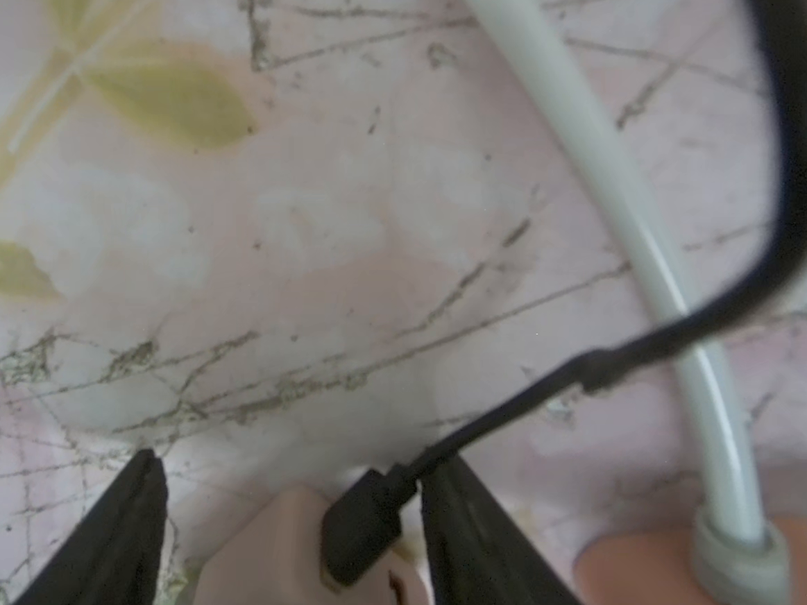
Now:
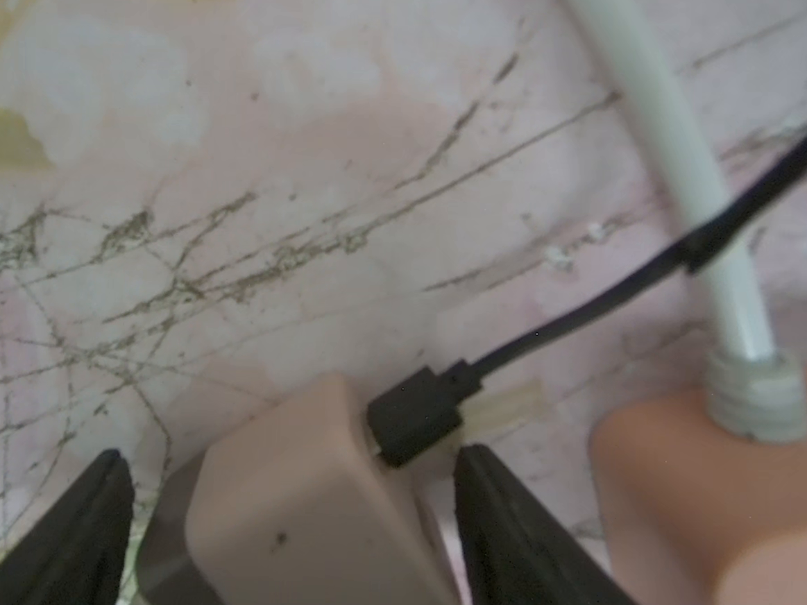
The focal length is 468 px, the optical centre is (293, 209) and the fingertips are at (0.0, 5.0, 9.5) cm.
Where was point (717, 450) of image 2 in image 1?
[694, 603]
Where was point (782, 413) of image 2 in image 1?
[763, 595]
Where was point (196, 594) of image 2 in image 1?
out of view
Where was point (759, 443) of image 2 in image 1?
out of view
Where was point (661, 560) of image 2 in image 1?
out of view
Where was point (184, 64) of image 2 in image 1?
[187, 211]
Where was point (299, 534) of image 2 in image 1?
out of view
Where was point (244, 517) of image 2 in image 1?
out of view
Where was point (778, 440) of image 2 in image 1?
out of view
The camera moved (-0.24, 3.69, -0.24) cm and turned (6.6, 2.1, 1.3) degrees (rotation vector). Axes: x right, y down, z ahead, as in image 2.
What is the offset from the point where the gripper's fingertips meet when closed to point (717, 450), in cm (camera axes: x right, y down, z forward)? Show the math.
Match in image 1: (694, 603)
Lens distortion: small
Without the rotation = (694, 603) rotated by (-6.6, -2.1, -1.3) degrees = (717, 680)
Disparity in y = 680 - 450 = 230 px
Pixels from centre = 680 - 209 = 471 px
Depth = (focal length · move down - pixels from centre · move ahead) / disparity = (468 · 3.69 - 471 · (-0.24)) / 230 = (1726.92 - (-113.04)) / 230 = 1839.96 / 230 = 8.0 cm
Right of the camera ≈ 7.3 cm
Down from the camera ≈ 3.9 cm
Offset = (right, down, depth) - fingertips = (7.3, 3.9, 8.0) - (0.0, 5.0, 9.5) = (7.3, -1.1, -1.5) cm
Between the fingers? no
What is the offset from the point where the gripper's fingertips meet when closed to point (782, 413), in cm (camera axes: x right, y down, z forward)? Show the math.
Match in image 1: (763, 595)
Lens distortion: small
Without the rotation = (763, 595) rotated by (-6.6, -2.1, -1.3) degrees = (787, 666)
Disparity in y = 666 - 413 = 253 px
Pixels from centre = 666 - 209 = 457 px
Depth = (focal length · move down - pixels from centre · move ahead) / disparity = (468 · 3.69 - 457 · (-0.24)) / 253 = (1726.92 - (-109.68)) / 253 = 1836.6 / 253 = 7.3 cm
Right of the camera ≈ 7.6 cm
Down from the camera ≈ 3.0 cm
Offset = (right, down, depth) - fingertips = (7.6, 3.0, 7.3) - (0.0, 5.0, 9.5) = (7.6, -2.0, -2.2) cm
Between the fingers? no
